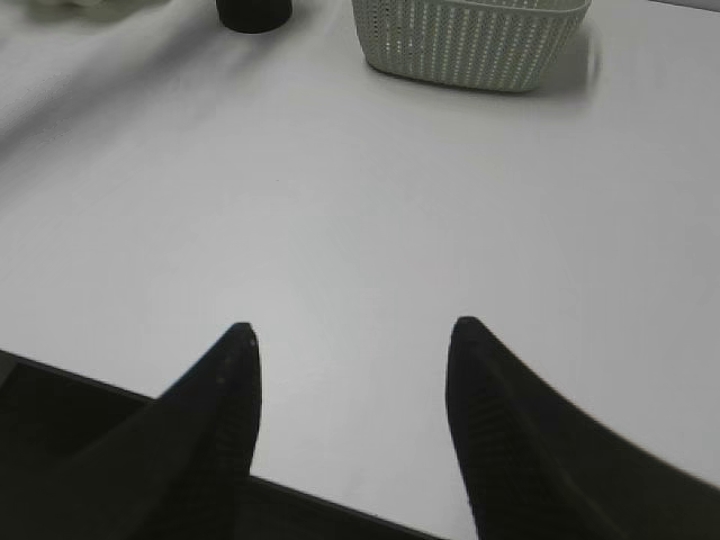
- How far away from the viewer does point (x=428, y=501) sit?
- ~12.3 inches.
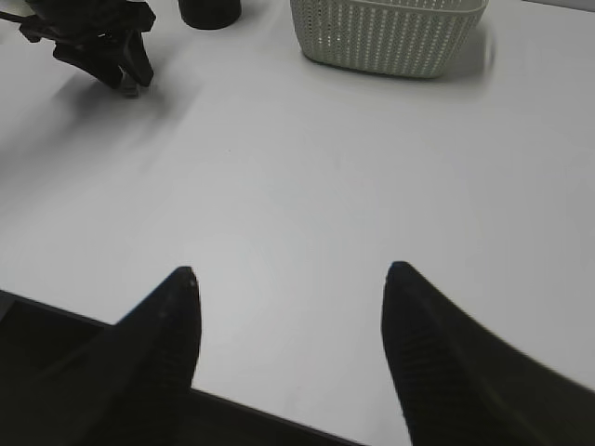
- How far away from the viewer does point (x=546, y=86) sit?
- ~20.0 inches.
